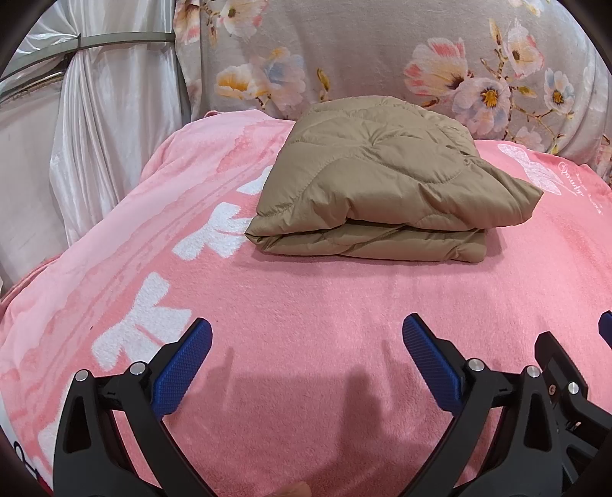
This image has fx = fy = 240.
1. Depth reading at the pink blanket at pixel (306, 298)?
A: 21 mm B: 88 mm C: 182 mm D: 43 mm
C
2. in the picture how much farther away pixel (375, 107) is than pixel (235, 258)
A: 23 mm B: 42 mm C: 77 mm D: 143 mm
B
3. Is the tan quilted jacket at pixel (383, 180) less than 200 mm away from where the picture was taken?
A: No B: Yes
B
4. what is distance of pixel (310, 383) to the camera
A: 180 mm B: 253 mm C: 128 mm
C
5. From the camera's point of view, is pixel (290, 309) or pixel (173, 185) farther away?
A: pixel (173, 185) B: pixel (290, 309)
A
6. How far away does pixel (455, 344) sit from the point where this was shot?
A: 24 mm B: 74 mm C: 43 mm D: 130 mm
D
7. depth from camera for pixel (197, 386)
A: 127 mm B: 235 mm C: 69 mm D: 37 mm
A
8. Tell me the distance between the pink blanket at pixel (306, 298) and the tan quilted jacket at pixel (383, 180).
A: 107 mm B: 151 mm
A
